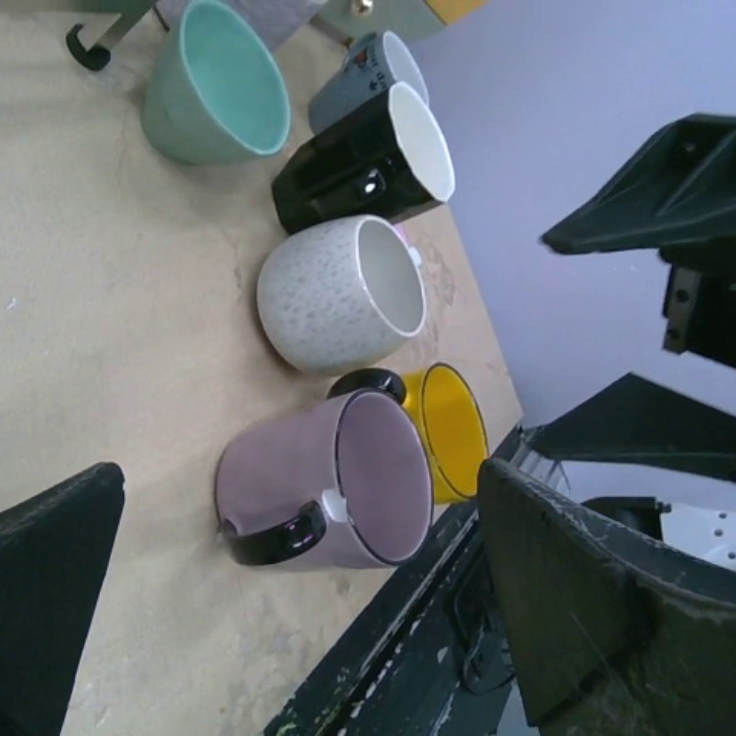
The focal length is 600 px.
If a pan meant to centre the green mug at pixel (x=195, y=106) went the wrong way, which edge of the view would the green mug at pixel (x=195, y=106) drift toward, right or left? left
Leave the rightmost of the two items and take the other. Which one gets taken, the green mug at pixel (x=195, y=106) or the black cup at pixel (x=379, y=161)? the green mug
